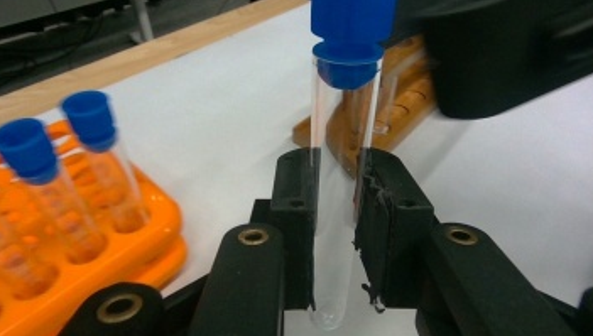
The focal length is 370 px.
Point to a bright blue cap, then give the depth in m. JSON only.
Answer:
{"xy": [353, 24], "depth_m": 0.057}

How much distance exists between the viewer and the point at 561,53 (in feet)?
0.207

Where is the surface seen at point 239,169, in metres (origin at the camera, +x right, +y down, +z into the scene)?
(-0.043, 0.001, 0.274)

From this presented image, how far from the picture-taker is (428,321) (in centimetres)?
7.2

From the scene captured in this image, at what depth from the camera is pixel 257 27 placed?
0.456 metres

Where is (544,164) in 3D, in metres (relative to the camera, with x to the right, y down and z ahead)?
(0.194, -0.003, 0.282)

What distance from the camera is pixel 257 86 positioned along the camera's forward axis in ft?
1.169

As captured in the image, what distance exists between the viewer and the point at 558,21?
6.2 centimetres

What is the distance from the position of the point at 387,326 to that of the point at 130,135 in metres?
0.240

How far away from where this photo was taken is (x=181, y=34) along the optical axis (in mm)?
485

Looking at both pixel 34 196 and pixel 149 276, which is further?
pixel 149 276

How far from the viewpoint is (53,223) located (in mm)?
144

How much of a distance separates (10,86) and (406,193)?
1871 millimetres

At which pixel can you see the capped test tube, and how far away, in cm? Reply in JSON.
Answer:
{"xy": [345, 134], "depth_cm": 7.2}

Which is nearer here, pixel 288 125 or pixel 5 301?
pixel 5 301

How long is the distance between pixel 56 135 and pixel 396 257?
0.760ft

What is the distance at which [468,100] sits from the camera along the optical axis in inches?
2.80

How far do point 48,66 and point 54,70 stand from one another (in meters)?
0.052

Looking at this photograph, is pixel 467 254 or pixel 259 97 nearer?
pixel 467 254
